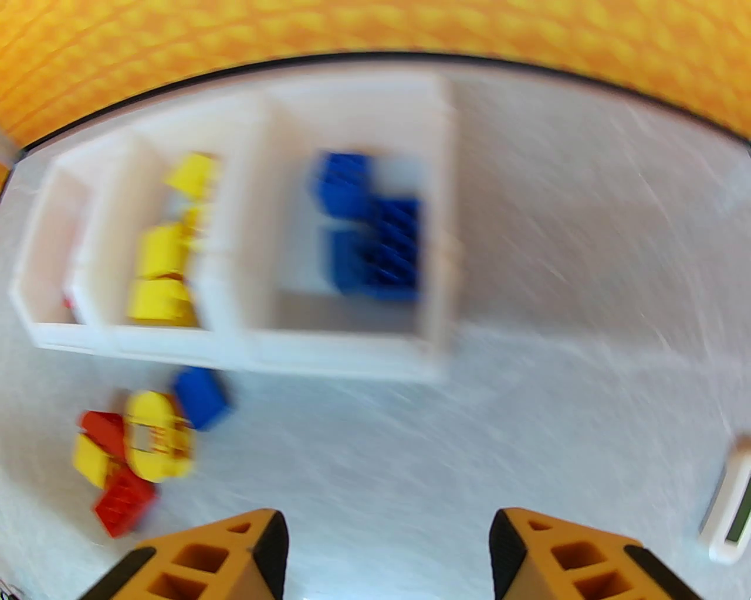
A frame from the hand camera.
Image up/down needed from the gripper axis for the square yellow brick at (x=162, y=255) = Up
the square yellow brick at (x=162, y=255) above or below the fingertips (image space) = Above
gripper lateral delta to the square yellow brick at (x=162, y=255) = 156 millimetres to the left
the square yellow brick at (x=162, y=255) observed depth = 246 millimetres
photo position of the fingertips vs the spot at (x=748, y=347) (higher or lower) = Lower
